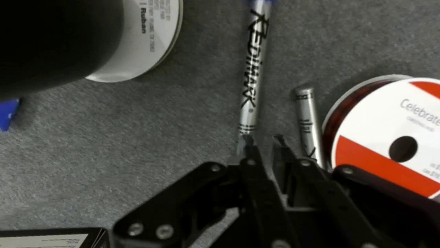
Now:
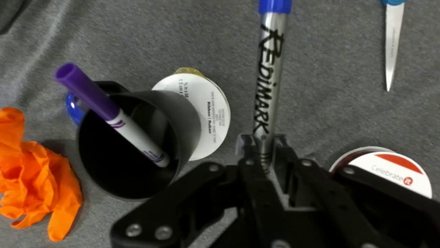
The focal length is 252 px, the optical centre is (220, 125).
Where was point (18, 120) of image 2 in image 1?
out of view
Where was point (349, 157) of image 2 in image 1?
[364, 90]
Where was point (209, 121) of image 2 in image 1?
[143, 9]
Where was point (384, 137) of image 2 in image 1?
[418, 61]
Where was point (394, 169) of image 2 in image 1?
[433, 107]
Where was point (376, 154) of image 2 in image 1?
[410, 81]
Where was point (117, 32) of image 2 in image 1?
out of view
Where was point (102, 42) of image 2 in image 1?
out of view
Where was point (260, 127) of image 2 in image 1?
moved
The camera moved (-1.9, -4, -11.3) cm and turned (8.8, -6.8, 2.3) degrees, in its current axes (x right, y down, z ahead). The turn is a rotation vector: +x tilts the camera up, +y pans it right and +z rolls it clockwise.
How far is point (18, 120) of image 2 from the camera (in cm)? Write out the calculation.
In image 1: out of view, so can't triangulate
Depth ≈ 27.0 cm
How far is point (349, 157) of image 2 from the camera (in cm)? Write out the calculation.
In image 1: (364, 90)
Lens distortion: small
With the camera's turn undone = (364, 90) rotated by (-8.8, 6.8, -2.3) degrees = (404, 121)
Shift in x = 404 − 349 = 55 px
Pixels from centre = 404 − 220 = 184 px
Depth = (focal length × move right − pixels from centre × move ahead) ÷ shift = (252 × (-1.9) − 184 × (-11.3)) ÷ 55 = (-478.8 − (-2079.2)) ÷ 55 = 1600.4 ÷ 55 = 29.1 cm
